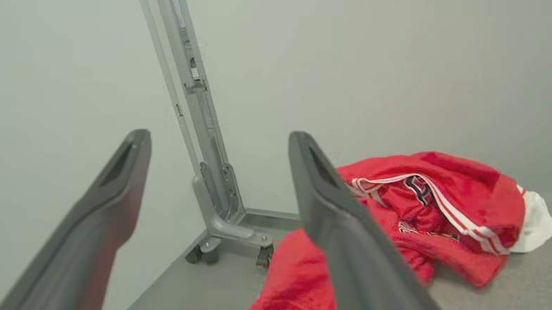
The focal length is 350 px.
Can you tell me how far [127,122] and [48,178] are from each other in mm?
220

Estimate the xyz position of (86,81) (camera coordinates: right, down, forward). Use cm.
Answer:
(-40.3, -15.6, 66.7)

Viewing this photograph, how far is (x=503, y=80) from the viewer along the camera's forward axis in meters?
0.692

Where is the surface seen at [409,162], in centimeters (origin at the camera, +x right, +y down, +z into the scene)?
(15.6, 0.7, 45.0)

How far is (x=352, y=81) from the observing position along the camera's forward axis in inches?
31.41

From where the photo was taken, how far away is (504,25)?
0.651 meters

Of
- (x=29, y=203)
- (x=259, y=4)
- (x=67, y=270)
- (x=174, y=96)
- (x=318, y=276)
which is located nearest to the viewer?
(x=67, y=270)

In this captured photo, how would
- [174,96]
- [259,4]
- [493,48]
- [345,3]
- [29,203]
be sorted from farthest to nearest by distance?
[174,96] > [259,4] > [345,3] > [493,48] > [29,203]

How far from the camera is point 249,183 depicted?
1059 millimetres

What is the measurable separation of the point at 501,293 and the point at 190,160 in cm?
76.3

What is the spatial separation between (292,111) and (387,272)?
834 millimetres

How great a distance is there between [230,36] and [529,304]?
2.483ft

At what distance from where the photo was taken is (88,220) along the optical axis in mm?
68

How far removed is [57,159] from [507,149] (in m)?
0.879

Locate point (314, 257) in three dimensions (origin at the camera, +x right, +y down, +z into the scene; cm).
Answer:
(3.7, 10.5, 37.8)

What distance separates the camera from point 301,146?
0.330ft

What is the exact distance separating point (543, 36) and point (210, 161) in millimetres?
779

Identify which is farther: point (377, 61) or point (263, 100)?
point (263, 100)

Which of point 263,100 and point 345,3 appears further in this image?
point 263,100

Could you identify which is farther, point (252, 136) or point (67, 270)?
point (252, 136)

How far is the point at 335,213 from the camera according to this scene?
8.2cm

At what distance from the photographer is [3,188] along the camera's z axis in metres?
0.539

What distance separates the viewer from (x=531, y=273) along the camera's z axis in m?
0.356
